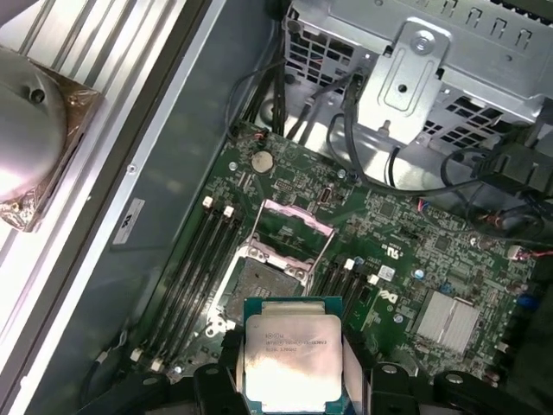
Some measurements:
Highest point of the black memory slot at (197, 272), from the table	2.5 cm
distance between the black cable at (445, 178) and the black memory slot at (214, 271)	22.2 cm
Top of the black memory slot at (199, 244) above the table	2.6 cm
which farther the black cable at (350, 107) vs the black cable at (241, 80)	The black cable at (241, 80)
